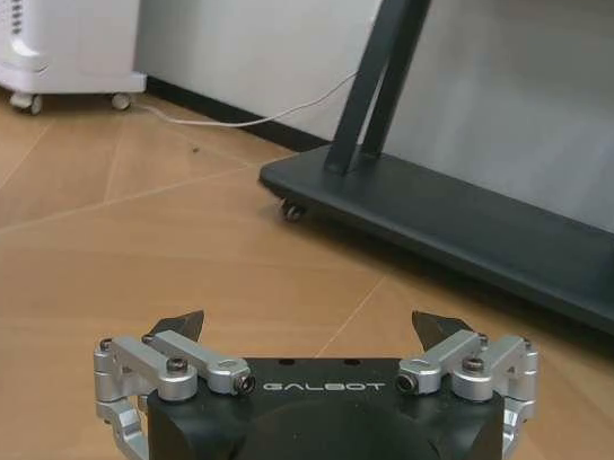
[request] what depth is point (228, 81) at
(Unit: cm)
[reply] 123.5 cm
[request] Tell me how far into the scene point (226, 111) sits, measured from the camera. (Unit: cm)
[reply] 125.1 cm
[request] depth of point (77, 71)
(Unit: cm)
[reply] 92.9 cm
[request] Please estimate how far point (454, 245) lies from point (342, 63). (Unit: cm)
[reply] 63.4 cm
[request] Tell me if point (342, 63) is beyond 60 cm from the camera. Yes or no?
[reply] yes
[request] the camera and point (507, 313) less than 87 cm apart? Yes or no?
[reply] yes
